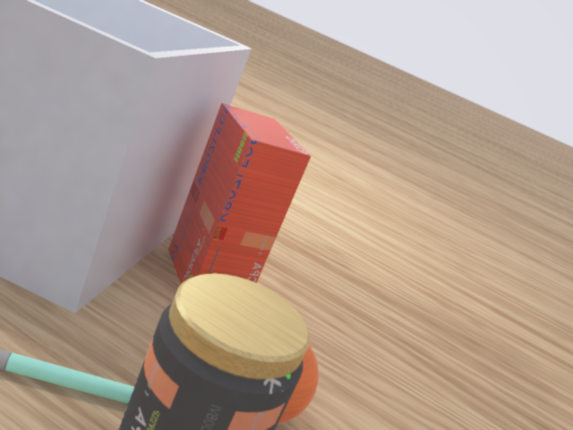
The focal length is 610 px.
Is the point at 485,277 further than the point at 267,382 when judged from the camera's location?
Yes

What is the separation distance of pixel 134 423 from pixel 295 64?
2330mm

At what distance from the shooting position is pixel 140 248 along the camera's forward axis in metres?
0.60

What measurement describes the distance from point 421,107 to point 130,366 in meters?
2.60

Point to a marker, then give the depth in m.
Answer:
(64,376), 0.421 m

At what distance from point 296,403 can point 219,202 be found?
20.0 cm

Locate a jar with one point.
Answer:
[219,359]

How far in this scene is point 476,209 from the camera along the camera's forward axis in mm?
1420

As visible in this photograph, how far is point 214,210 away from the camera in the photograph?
568 millimetres

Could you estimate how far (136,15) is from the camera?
0.68m

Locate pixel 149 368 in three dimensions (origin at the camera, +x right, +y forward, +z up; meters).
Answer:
(-0.073, 0.328, -0.082)

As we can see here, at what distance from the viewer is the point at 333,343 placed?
621 millimetres

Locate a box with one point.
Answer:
(237, 196)

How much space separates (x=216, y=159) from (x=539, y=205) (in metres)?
1.43

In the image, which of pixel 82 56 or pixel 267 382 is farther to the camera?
pixel 82 56

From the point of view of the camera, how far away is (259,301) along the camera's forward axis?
0.35 m

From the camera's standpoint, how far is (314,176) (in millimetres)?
1140

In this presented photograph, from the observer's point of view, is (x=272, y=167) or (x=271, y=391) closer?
(x=271, y=391)

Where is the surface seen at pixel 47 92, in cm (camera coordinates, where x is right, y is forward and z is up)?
(-17.6, 45.4, 9.0)

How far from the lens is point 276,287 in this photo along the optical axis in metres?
0.68
